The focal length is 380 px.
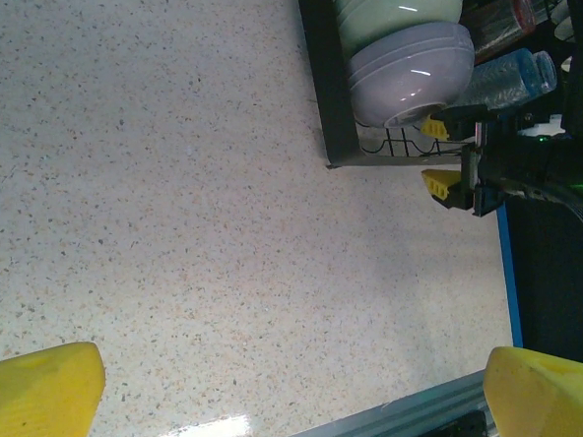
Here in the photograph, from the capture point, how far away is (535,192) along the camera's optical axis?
0.34m

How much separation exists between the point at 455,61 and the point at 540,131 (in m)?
0.12

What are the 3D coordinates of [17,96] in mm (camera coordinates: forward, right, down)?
(283, -206, -91)

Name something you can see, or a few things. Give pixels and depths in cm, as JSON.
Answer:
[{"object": "blue-grey tumbler", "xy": [512, 75], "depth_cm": 51.3}, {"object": "pink tumbler", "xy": [498, 19], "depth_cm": 54.3}]

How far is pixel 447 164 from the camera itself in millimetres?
644

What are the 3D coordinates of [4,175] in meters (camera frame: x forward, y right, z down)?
(0.271, -0.206, -0.031)

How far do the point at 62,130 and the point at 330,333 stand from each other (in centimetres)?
33.3

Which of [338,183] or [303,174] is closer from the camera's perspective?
[303,174]

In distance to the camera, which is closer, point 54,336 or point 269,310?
point 54,336

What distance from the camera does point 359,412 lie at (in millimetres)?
447

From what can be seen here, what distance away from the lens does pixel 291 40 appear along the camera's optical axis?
47.5 cm

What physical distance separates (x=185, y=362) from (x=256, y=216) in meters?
0.16

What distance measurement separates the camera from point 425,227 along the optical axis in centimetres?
59.5

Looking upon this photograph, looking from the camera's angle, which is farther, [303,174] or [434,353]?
[434,353]

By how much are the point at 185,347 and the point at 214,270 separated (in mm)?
74

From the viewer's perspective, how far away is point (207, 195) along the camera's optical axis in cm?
37.0

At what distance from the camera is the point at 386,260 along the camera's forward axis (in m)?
0.52

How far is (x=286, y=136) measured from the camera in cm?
44.5
